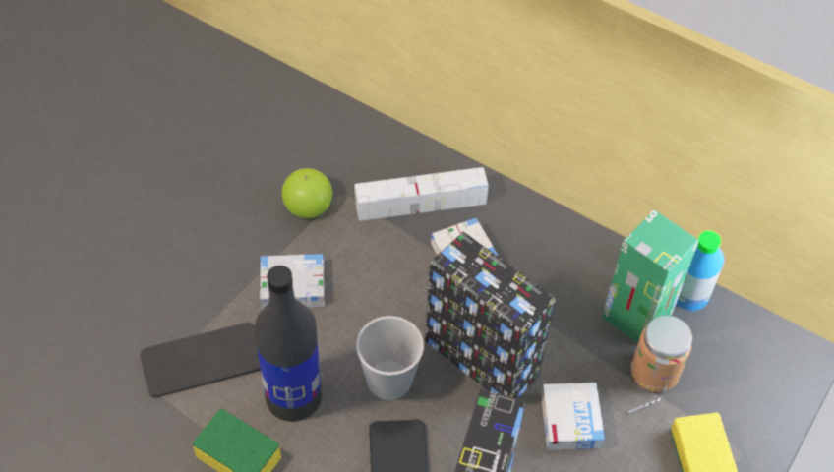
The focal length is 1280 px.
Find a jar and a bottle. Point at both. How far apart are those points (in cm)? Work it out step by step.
Jar: pixel (661, 353), depth ≈ 166.5 cm
Bottle: pixel (288, 350), depth ≈ 155.4 cm
Difference in the image plane ≈ 47.5 cm
Depth difference = 166.5 − 155.4 = 11.1 cm
Distance = √(difference in the image plane² + depth difference²) = √(47.5² + 11.1²) = 48.8 cm
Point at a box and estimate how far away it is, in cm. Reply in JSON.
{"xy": [303, 277], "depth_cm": 180.4}
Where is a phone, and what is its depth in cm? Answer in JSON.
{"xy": [200, 360], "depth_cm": 174.9}
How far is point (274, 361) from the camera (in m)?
1.58
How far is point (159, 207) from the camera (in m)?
1.90
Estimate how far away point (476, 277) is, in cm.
160.6
